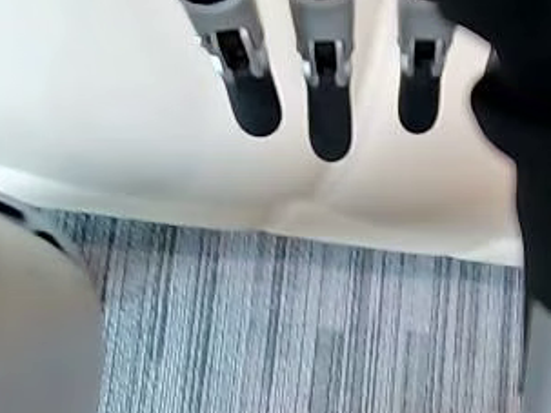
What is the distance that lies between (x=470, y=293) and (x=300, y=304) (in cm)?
22.6

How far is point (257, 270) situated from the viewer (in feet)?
1.993

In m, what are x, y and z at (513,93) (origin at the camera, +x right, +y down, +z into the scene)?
(0.027, -0.013, 0.059)

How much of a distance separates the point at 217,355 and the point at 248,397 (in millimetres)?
56

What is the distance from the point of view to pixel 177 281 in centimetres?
58.6

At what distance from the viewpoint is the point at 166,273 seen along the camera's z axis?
1.916ft

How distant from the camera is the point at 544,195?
0.060m

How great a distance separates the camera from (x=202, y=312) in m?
0.588

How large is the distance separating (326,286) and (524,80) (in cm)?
57.8

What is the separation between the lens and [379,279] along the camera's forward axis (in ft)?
2.106

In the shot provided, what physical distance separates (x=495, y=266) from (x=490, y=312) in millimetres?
61

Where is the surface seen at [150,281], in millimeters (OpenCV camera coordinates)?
(-121, 75, 580)

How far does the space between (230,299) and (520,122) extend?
1.816ft

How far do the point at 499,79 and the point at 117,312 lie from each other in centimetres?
55.1

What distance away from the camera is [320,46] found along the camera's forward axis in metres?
0.162

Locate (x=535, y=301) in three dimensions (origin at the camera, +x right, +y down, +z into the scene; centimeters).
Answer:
(3.5, 1.3, 6.8)

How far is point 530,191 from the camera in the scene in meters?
0.062

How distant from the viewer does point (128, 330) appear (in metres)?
0.570
